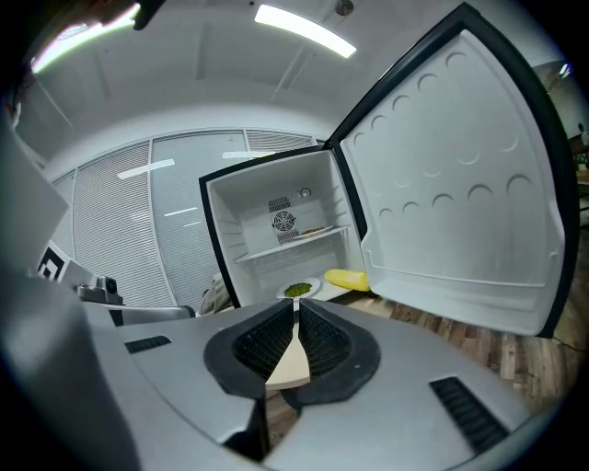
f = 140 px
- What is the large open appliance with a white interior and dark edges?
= A small fridge
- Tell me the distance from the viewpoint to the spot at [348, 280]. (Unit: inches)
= 14.2
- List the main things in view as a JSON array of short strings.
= ["open fridge", "fridge door", "wire or glass shelf", "plate with green food", "yellow object", "gripper jaws", "window blinds", "ceiling lights", "wooden floor"]
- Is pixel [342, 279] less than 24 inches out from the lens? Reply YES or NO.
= YES
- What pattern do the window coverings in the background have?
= Thin horizontal slats
